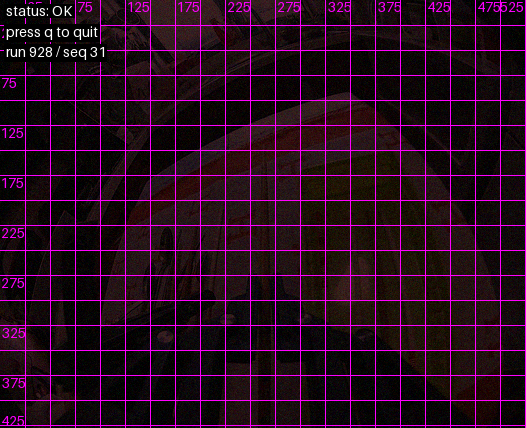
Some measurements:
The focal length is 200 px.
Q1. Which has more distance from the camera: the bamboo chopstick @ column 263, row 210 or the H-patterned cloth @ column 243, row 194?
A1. H-patterned cloth

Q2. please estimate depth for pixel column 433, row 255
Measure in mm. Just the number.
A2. 120

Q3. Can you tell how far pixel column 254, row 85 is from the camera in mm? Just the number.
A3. 705

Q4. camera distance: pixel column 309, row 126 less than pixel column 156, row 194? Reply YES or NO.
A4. YES

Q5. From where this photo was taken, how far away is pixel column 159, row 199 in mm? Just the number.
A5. 450

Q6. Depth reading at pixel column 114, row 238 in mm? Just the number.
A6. 527

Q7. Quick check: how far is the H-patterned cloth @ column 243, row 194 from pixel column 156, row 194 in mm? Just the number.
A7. 301

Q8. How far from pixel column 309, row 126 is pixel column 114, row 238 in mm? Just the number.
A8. 646

